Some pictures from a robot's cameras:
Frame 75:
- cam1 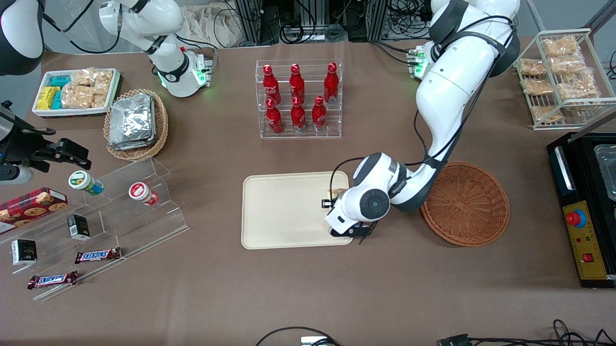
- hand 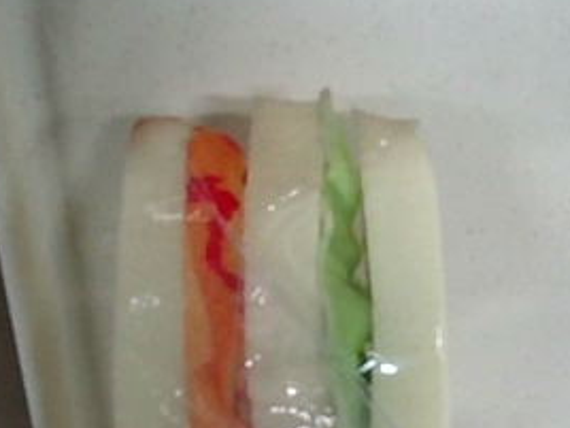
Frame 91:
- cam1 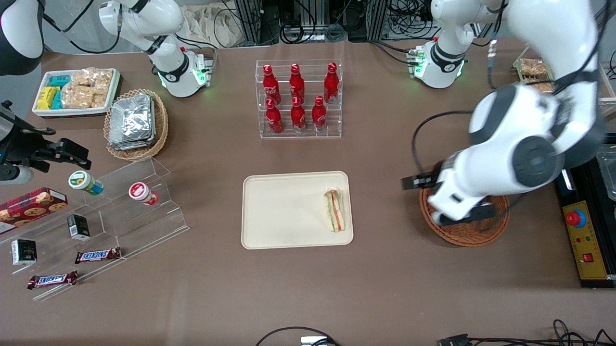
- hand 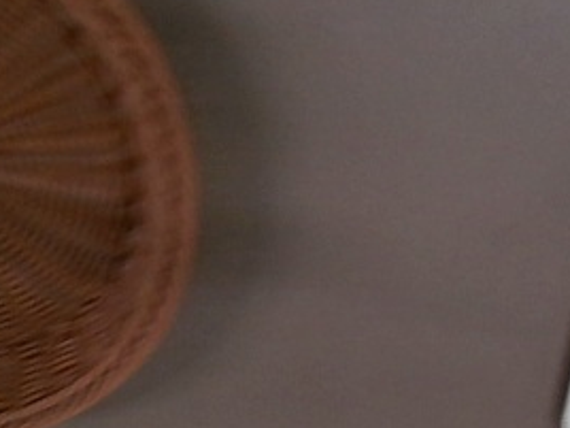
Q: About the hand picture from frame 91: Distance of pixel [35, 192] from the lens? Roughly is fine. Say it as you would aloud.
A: Eighteen inches.
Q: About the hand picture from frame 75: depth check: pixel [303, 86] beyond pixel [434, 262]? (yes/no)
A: Yes.
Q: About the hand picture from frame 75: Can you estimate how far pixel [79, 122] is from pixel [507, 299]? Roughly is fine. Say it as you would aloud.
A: Four inches.
